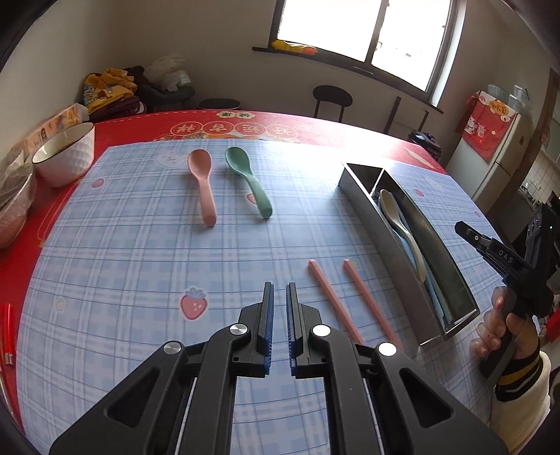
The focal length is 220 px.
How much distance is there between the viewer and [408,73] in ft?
3.642

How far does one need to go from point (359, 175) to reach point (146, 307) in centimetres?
35.0

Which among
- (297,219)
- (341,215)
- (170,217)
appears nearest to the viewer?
(170,217)

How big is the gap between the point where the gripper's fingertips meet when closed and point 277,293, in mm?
69

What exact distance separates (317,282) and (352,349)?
143 millimetres

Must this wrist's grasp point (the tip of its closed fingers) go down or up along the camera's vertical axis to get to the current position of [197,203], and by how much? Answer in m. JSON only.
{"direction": "up", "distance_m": 0.072}

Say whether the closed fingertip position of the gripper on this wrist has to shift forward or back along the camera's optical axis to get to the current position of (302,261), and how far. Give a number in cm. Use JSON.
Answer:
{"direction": "forward", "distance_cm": 9.5}

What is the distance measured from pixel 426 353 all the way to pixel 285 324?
0.163 m

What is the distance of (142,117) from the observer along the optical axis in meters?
0.443

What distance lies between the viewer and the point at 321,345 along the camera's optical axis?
7.4 centimetres

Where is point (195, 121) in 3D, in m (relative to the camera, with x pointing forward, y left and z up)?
(0.437, 0.196, 0.263)

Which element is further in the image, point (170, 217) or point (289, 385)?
point (170, 217)

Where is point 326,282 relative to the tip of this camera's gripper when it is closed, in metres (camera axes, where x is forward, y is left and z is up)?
(0.073, -0.047, -0.014)

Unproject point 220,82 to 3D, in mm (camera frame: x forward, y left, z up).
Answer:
(972, 327, 848)

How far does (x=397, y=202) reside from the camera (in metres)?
0.308

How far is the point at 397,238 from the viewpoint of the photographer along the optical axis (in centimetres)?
21.6

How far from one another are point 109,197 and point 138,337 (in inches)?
8.29

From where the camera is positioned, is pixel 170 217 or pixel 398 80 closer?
pixel 170 217

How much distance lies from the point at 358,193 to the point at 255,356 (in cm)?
26.4

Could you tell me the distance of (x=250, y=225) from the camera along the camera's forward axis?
246 millimetres

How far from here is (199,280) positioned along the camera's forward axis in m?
0.190

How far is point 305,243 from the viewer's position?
0.243 metres

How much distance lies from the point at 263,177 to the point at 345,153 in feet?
0.743

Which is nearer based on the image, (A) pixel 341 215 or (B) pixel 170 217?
(B) pixel 170 217

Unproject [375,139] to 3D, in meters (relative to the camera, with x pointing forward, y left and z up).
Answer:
(0.559, -0.292, 0.280)

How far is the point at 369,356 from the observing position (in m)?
0.070

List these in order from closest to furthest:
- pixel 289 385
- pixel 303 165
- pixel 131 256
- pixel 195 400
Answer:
1. pixel 195 400
2. pixel 289 385
3. pixel 131 256
4. pixel 303 165
